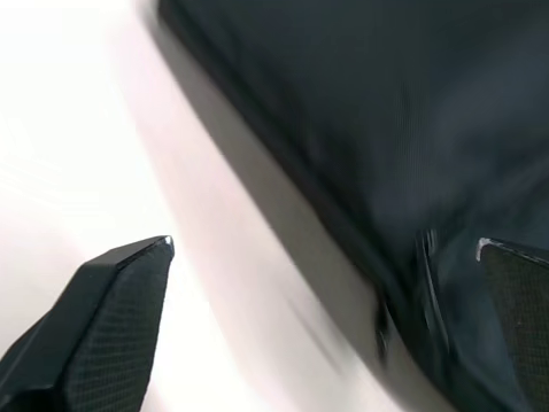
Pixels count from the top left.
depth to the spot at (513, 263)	3.4in
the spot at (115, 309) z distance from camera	2.8in
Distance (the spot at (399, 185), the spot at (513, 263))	3.3in
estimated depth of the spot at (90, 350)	2.5in
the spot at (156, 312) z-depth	3.6in
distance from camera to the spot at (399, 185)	6.7in
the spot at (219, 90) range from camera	8.3in
